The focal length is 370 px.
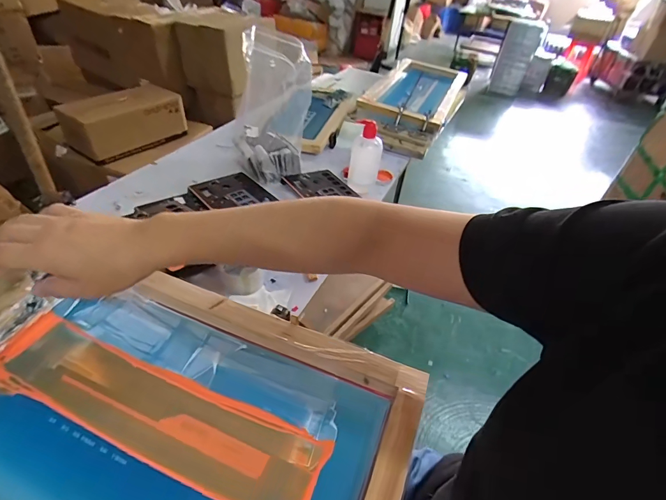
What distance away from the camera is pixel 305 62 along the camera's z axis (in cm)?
82.0

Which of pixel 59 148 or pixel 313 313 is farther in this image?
pixel 59 148

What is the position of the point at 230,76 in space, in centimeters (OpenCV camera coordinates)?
(-48.3, -82.0, 172.2)

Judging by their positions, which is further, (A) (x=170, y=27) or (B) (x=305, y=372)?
(A) (x=170, y=27)

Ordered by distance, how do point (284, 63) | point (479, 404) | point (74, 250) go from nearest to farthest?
point (74, 250) < point (284, 63) < point (479, 404)

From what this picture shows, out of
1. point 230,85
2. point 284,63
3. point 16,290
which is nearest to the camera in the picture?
point 16,290

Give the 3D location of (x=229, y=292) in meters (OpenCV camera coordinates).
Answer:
(-0.191, 0.078, 0.675)

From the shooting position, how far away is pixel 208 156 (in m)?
1.067

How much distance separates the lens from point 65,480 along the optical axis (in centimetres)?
32.9

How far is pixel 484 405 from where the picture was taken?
1246 millimetres

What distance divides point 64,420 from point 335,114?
3.673 feet

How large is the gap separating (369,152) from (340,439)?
28.36 inches

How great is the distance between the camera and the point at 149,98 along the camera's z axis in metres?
1.458

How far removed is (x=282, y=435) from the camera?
36.9 centimetres

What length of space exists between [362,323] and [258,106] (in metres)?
0.760

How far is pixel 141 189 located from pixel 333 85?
102.9 centimetres

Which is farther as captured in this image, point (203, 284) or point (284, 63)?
point (284, 63)

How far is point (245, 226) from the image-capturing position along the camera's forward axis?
0.380m

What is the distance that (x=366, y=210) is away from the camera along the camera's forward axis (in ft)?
1.258

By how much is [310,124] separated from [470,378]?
108.1 centimetres

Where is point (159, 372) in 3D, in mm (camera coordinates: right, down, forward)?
(-196, 139, 413)

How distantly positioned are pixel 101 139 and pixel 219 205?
0.861 m

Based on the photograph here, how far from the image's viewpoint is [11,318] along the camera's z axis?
15.82 inches
